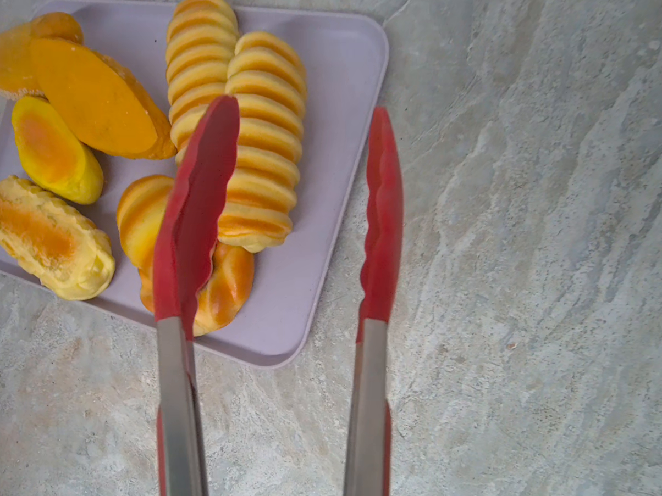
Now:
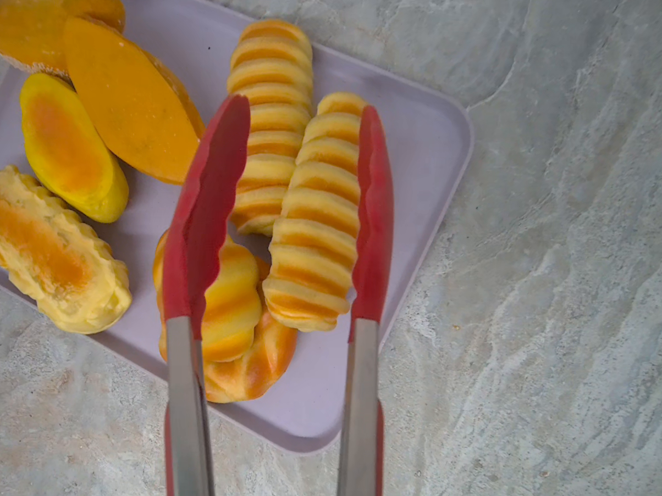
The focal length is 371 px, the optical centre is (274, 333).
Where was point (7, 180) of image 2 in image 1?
[8, 186]
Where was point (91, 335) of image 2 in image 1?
[88, 301]
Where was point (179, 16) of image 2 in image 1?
[129, 23]
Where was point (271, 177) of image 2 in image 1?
hidden
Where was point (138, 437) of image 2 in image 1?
[138, 383]
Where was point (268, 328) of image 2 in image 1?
[225, 257]
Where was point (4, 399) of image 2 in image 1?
[32, 373]
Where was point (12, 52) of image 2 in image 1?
[2, 85]
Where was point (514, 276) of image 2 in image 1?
[451, 163]
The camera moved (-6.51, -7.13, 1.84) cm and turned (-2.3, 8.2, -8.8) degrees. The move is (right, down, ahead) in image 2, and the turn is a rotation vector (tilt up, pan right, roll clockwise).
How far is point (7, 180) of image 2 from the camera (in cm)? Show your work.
Match in image 1: (8, 186)
Lens distortion: small, but non-square pixels can throw off triangulation
Depth ~ 27.6 cm
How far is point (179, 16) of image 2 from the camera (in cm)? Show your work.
Match in image 1: (129, 23)
Lens distortion: small, but non-square pixels can throw off triangulation
Depth ~ 31.2 cm
